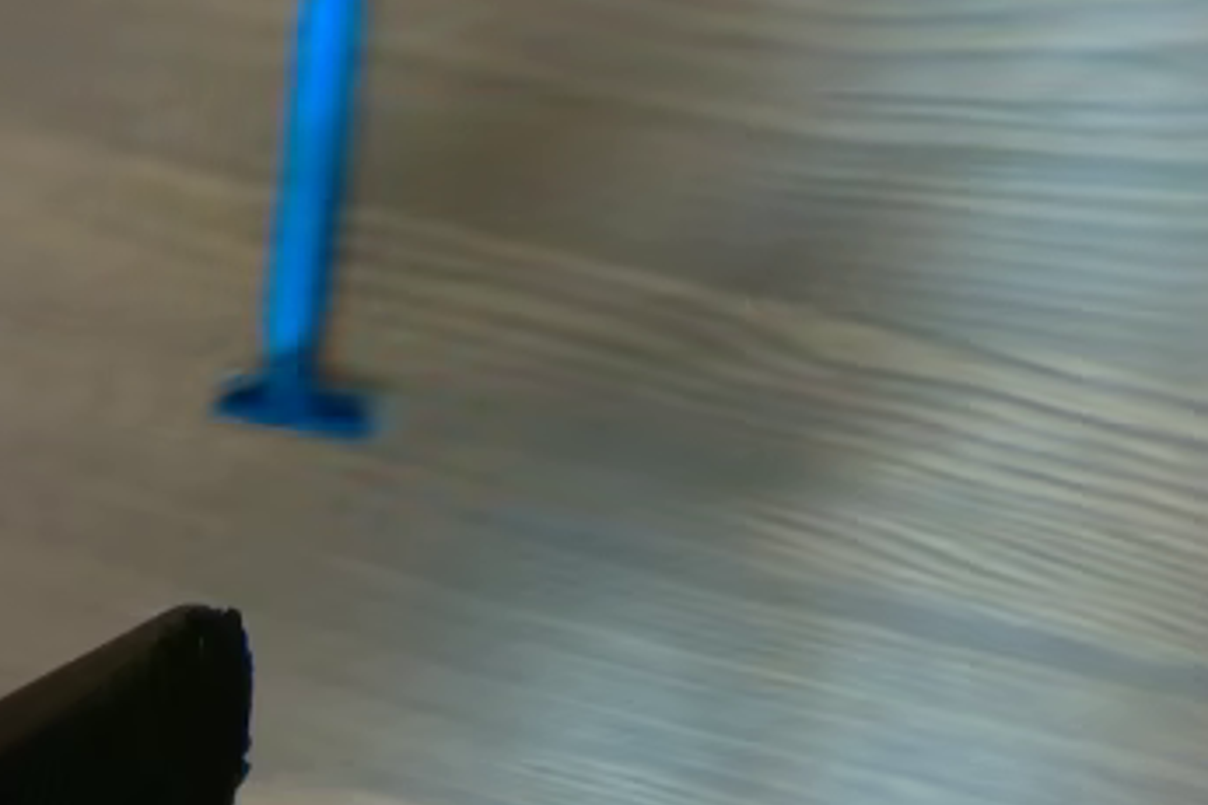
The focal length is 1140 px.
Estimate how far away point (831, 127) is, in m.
0.28
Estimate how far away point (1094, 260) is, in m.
0.28
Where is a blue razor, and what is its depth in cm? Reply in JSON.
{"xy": [309, 197], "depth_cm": 28.4}
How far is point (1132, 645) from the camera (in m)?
0.29
